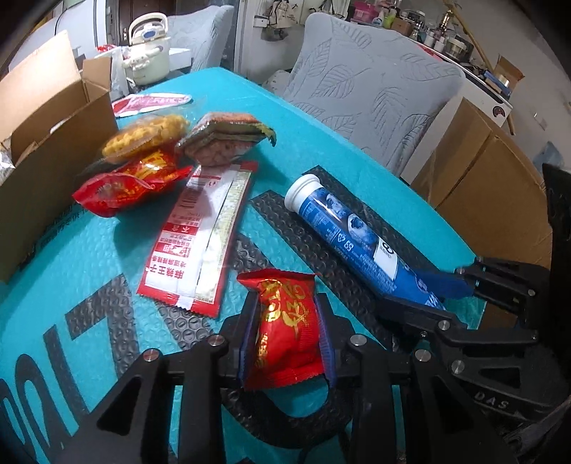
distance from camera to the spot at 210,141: 15.1 cm
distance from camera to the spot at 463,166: 31.6 cm
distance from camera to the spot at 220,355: 7.0 cm
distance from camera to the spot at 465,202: 33.7 cm
